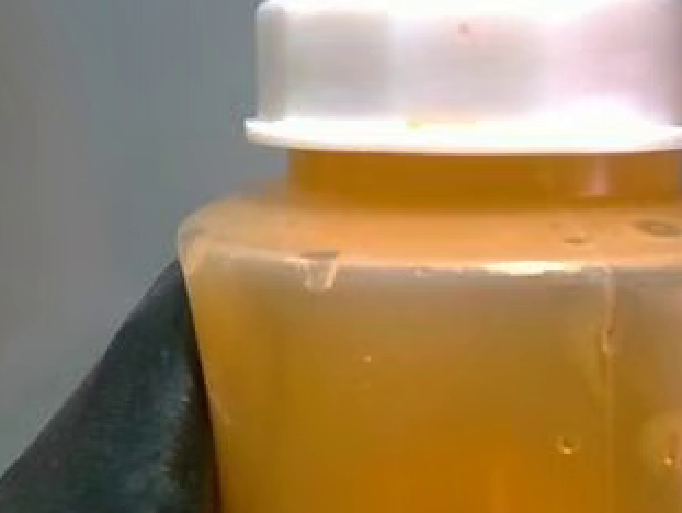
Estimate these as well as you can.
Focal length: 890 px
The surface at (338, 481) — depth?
0.061 metres
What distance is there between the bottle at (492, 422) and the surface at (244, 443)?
0.019 metres
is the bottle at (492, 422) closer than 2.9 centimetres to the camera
no
